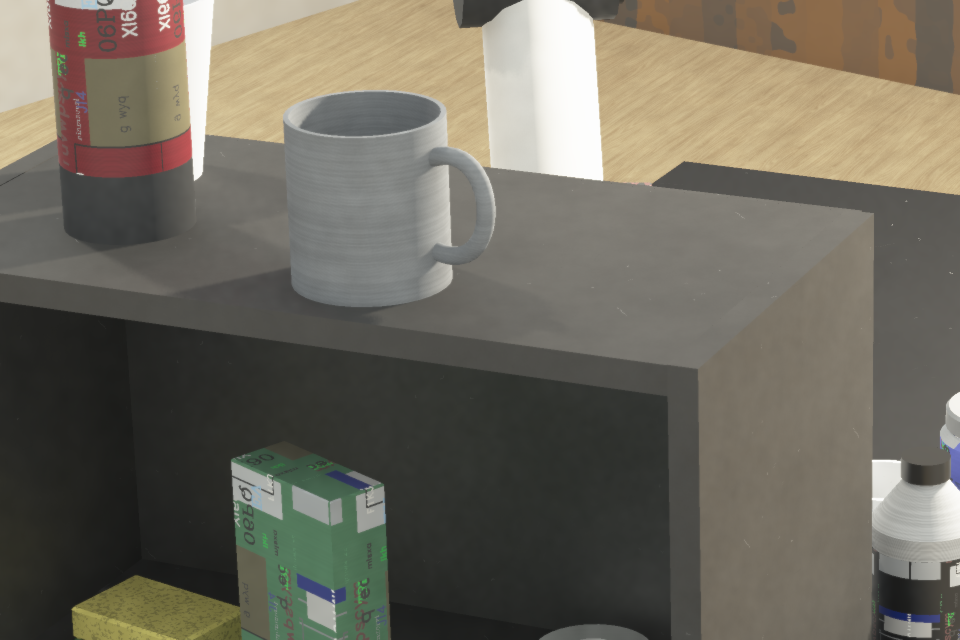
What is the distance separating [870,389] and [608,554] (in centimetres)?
21.5

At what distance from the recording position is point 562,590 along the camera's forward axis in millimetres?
2235

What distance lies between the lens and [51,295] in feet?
6.568

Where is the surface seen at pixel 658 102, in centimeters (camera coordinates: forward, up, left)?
(627.6, 37.5, -30.8)

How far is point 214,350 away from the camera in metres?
2.290

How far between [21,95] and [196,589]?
4.137 meters

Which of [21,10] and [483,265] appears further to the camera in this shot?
[21,10]

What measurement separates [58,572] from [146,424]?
0.118 metres

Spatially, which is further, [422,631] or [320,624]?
[422,631]

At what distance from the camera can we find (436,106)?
1.964 m

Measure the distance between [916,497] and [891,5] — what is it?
4207 mm

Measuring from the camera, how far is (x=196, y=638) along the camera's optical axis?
219.4 cm

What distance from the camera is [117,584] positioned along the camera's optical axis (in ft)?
7.434

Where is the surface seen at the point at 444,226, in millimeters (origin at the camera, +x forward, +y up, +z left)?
(1956, 50, 19)

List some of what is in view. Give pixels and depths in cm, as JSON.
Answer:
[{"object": "bottle", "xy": [917, 552], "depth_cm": 216.7}]

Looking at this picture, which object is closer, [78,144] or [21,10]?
[78,144]

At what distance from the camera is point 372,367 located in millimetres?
2242

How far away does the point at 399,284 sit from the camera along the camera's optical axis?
6.368 feet
